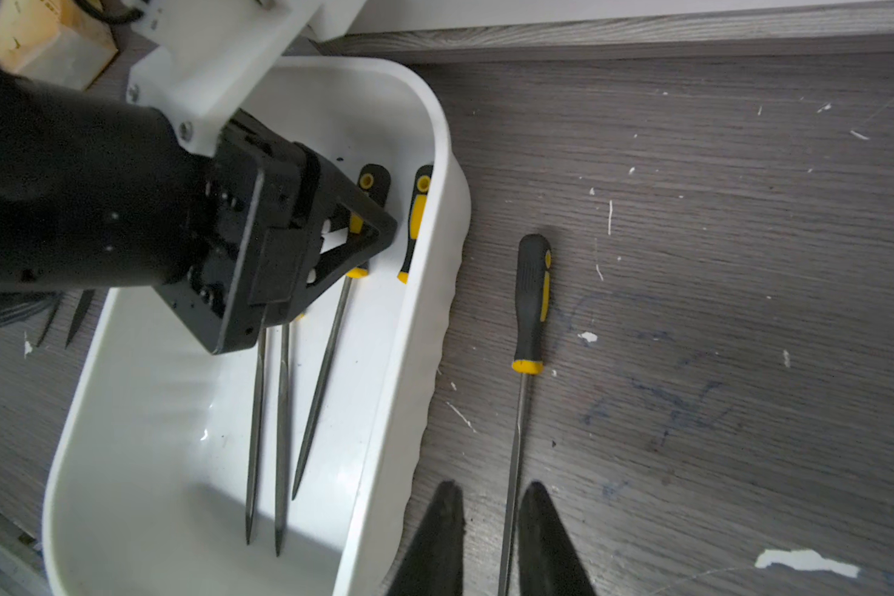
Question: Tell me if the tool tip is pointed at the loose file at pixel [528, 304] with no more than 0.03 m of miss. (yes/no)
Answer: yes

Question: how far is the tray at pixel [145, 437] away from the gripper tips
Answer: Looks like 22.1 cm.

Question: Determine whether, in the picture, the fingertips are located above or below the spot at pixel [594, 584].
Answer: The fingertips appear above the spot at pixel [594, 584] in the picture.

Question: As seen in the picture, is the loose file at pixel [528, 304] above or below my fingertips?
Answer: In the picture, the loose file at pixel [528, 304] is above the fingertips.

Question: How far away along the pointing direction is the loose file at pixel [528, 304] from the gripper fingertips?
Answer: Roughly 9.7 cm.

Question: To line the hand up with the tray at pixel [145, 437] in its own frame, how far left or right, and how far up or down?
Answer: The gripper should go 18.5 cm left and 8.1 cm down.

